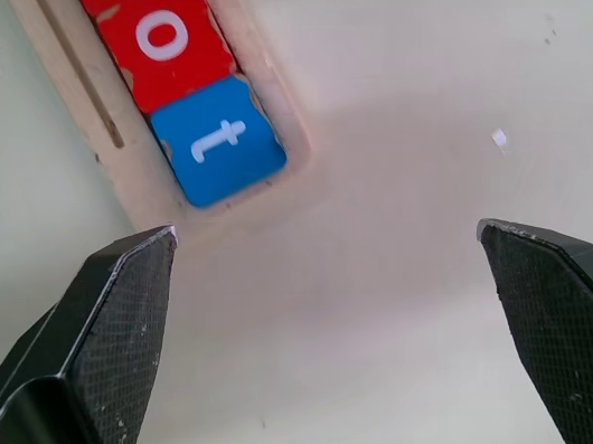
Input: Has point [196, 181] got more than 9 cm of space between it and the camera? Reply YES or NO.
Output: YES.
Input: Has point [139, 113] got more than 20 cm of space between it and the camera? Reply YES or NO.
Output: NO.
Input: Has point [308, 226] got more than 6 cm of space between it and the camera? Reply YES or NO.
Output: YES.
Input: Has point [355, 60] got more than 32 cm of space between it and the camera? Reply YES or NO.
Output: NO.
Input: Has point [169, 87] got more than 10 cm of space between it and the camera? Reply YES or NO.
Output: YES.
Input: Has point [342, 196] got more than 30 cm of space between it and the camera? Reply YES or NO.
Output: NO.
